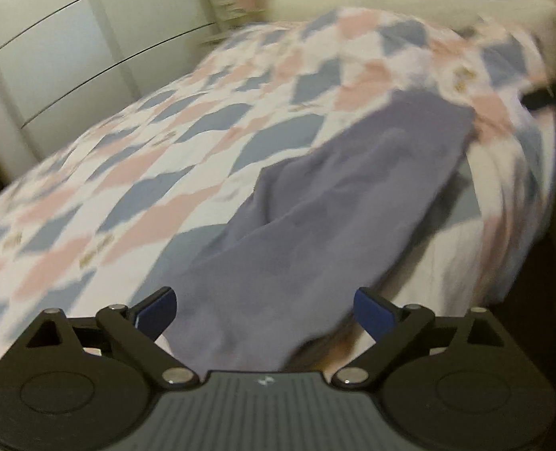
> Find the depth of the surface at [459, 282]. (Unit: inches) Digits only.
9.3
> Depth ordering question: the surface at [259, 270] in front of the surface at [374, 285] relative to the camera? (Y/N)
N
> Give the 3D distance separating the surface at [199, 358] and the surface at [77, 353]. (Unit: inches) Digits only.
6.3
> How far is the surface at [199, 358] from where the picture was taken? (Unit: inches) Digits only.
8.0
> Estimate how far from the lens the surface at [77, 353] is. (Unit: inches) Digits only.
2.3
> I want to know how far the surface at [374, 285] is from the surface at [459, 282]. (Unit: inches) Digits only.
3.7
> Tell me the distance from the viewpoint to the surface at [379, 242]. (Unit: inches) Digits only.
10.1
